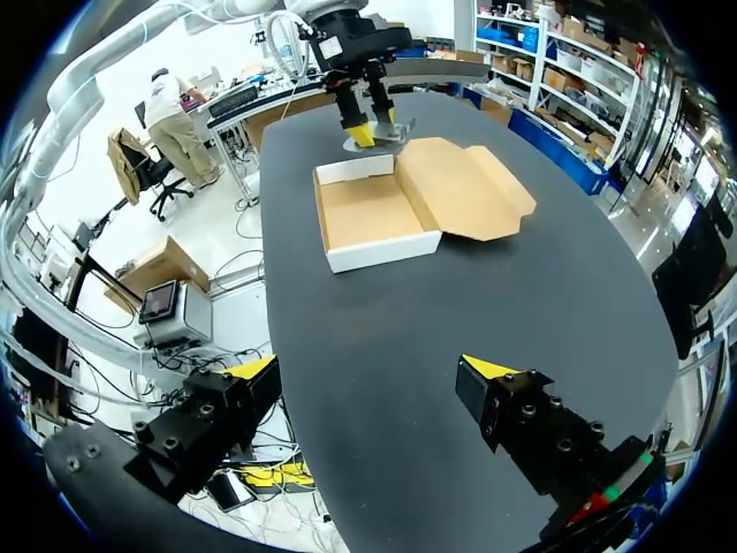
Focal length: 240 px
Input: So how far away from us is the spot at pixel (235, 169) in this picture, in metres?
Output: 1.317
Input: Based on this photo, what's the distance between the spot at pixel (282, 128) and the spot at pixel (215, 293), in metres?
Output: 0.994
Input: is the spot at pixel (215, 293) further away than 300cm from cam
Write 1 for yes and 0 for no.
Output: 0
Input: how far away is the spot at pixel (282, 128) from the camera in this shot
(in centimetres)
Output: 60.5
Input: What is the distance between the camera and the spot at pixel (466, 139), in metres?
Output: 0.490
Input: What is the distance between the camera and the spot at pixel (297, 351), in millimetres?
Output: 256
